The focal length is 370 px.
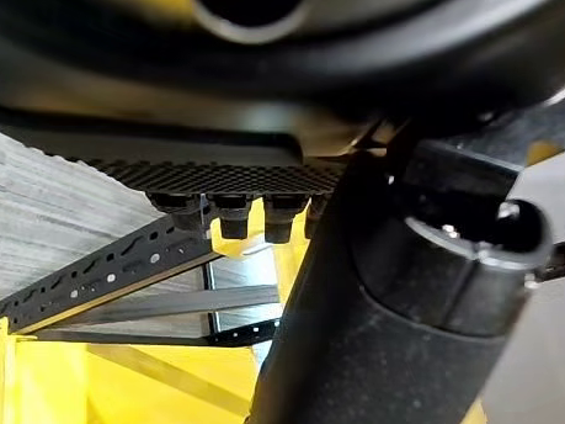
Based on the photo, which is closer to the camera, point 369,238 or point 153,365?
point 369,238

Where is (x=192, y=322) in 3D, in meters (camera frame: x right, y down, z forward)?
(-0.203, 0.249, 0.809)

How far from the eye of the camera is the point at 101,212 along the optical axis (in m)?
0.74

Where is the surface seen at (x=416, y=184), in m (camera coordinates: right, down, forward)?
(0.019, -0.004, 0.056)

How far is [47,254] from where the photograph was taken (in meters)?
0.62

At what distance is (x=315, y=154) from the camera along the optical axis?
63mm

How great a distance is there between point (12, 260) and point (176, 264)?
456 mm

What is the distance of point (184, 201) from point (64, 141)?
2.81 inches

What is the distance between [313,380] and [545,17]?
57 mm

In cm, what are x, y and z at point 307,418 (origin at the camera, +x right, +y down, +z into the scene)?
(0.4, 3.6, 6.2)

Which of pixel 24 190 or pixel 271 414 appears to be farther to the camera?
pixel 24 190

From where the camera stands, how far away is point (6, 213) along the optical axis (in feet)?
1.94

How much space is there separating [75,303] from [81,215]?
1.370ft

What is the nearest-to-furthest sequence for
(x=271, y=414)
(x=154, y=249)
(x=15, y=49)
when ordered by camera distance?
1. (x=15, y=49)
2. (x=271, y=414)
3. (x=154, y=249)

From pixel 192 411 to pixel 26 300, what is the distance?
0.980 ft

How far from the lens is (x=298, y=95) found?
4.8 cm

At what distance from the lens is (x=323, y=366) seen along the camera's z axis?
6.0 centimetres

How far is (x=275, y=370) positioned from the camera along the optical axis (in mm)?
69

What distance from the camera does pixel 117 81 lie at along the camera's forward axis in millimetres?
47

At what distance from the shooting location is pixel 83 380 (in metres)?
0.42

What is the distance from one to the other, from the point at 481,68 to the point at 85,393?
0.51m

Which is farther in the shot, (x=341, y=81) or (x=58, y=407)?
(x=58, y=407)

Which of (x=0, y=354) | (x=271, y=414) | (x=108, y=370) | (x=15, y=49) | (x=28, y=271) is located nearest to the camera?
(x=15, y=49)
